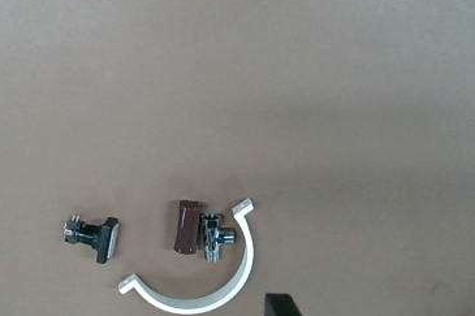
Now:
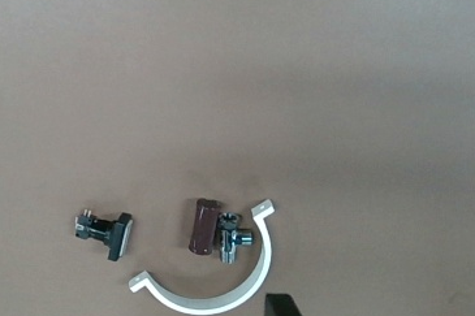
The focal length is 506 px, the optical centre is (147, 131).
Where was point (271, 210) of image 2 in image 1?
[250, 207]
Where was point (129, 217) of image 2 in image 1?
[115, 221]
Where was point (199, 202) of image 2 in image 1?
[182, 203]
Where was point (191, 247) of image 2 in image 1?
[176, 248]
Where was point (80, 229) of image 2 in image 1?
[68, 234]
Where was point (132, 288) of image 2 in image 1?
[121, 290]
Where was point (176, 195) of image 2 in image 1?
[159, 198]
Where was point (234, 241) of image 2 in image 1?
[217, 240]
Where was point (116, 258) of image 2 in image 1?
[104, 260]
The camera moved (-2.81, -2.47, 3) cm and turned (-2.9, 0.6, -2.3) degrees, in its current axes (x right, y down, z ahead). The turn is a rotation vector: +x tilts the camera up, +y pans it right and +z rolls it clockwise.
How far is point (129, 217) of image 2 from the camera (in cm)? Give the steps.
Match in image 1: (115, 221)
Lens distortion: small
Corrected for the turn = (115, 221) rotated by (2.9, -0.6, 2.3) degrees = (107, 193)
Disparity in y = 193 - 217 = -24 px
Pixels from centre = 193 - 131 = 62 px
Depth = (focal length * move down - pixels from centre * move ahead) / disparity = (506 * (-2.47) - 62 * 3) / (-24) = (-1249.82 - 186) / (-24) = -1435.82 / (-24) = 59.8 cm
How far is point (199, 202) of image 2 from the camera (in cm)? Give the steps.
Match in image 1: (182, 203)
Lens distortion: small
Corrected for the turn = (182, 203) rotated by (2.9, -0.6, 2.3) degrees = (174, 178)
Disparity in x = 174 - 199 = -25 px
Pixels from centre = 174 - 147 = 27 px
Depth = (focal length * move right - pixels from centre * move ahead) / disparity = (506 * (-2.81) - 27 * 3) / (-25) = (-1421.86 - 81) / (-25) = -1502.86 / (-25) = 60.1 cm
